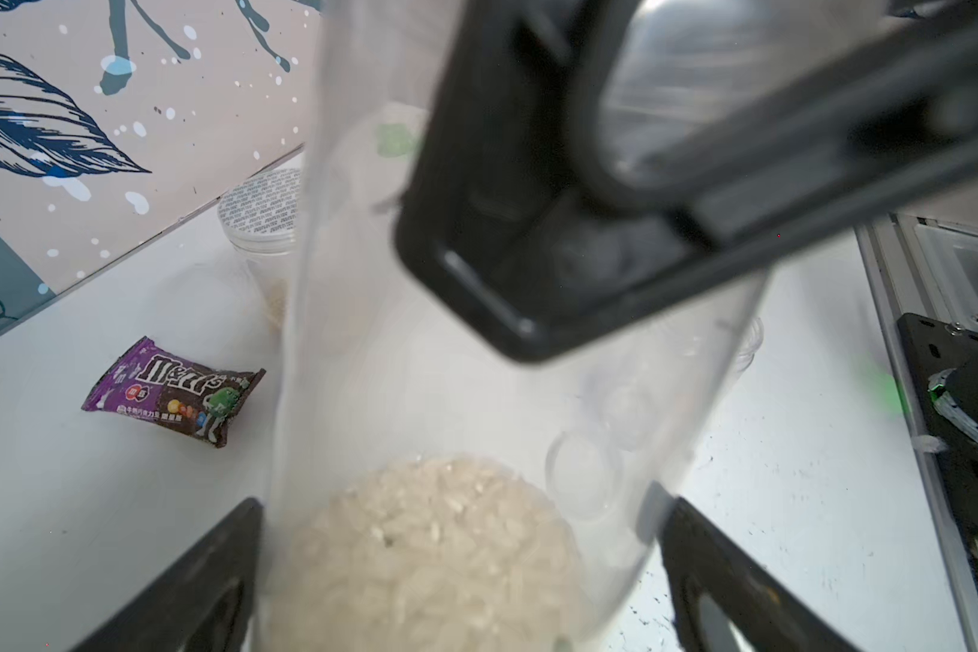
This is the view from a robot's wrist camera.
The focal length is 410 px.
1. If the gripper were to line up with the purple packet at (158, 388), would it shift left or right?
Left.
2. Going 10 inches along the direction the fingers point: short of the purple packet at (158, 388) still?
Nope.
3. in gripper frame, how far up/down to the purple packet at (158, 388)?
4.4 inches down.
